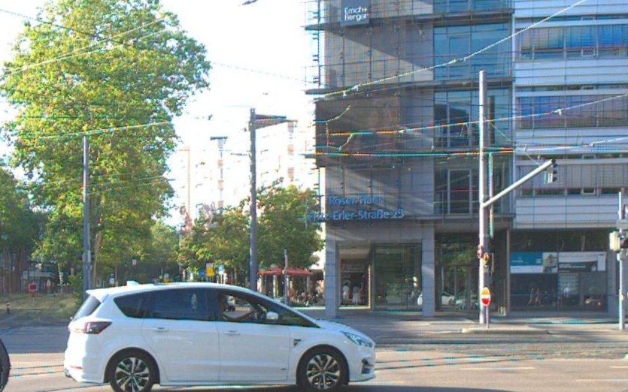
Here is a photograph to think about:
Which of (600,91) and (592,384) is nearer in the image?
(592,384)

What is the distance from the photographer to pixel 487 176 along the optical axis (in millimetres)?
59522

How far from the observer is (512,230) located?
210 ft

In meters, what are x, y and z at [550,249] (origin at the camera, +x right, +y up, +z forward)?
(12.11, -2.67, 63.64)

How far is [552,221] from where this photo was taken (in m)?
61.5

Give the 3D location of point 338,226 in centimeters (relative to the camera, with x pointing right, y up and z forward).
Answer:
(127, -155, 6504)

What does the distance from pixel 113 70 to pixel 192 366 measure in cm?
4818

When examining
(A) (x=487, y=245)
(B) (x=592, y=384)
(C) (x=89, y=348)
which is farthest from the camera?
(A) (x=487, y=245)

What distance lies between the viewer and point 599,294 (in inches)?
2487

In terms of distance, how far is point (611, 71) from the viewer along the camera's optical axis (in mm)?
61817

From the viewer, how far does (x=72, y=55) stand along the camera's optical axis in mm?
65629

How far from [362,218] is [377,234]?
4.91 ft

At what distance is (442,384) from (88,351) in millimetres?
5761

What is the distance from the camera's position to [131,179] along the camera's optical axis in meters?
76.6

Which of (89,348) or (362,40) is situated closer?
(89,348)

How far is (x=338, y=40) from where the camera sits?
65846 millimetres

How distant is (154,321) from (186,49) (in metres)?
56.9

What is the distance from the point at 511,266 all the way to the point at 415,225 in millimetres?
5313

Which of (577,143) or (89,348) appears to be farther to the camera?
(577,143)

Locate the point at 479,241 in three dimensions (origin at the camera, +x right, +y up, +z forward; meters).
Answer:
(7.95, -2.12, 59.64)

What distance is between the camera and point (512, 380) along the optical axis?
2045 cm

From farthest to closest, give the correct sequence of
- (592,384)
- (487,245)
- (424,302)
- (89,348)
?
1. (424,302)
2. (487,245)
3. (592,384)
4. (89,348)

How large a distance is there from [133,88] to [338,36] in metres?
12.2
